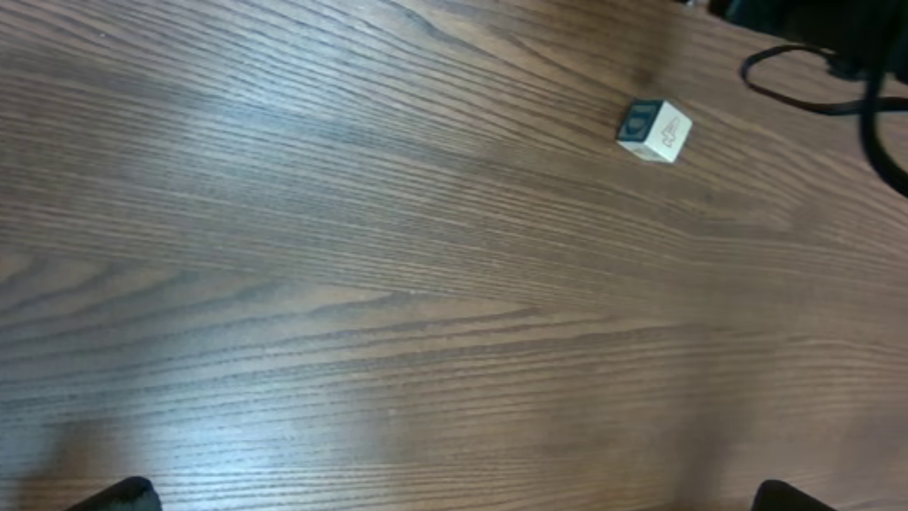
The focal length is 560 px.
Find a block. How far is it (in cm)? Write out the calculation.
Position in the image: (653, 135)
Edge pixels: (627, 116), (683, 144)
Size in the image = sqrt((683 - 627)^2 + (144 - 116)^2) = 63 px
Physical size ≈ 4.1 cm
Distance = focal length * physical size / size in the image = 560 * 4.1 / 63 = 36.4 cm
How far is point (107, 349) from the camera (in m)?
0.290
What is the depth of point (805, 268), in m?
0.511
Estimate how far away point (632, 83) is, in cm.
37.4
